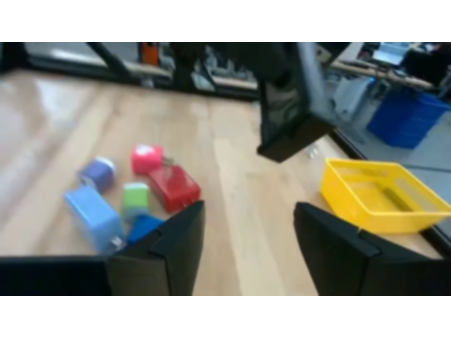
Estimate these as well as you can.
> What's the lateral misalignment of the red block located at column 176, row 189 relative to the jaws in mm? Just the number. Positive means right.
-73
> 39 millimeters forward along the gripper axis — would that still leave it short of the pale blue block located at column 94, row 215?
Yes
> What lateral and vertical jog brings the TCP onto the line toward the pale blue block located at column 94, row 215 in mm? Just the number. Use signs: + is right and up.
-133, -57
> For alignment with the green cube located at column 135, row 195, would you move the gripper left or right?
left
